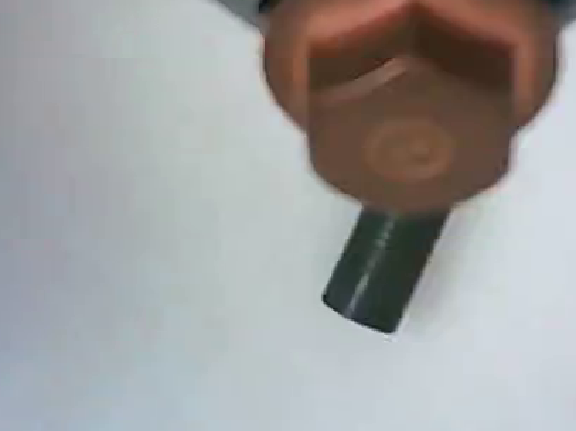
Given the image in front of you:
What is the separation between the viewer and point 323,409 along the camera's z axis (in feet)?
0.97

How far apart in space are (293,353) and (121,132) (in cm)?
13.5

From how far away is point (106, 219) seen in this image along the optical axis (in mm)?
307

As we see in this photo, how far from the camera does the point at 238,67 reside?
311 millimetres

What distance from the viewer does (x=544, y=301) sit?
29.7 centimetres

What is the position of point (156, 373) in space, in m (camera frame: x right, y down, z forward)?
(-0.062, 0.074, 0.300)

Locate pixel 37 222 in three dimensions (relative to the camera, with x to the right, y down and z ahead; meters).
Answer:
(-0.122, 0.004, 0.306)

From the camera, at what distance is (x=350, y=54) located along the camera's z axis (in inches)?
2.67

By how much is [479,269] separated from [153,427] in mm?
167

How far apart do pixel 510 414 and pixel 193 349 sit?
14.4cm

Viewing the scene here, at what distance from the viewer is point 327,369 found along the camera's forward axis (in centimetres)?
29.7

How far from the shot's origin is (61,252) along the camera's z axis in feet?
1.00

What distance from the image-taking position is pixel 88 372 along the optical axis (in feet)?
0.99

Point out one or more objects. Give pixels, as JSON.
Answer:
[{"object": "copper bolt", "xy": [411, 82]}]

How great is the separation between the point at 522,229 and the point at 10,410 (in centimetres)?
25.4
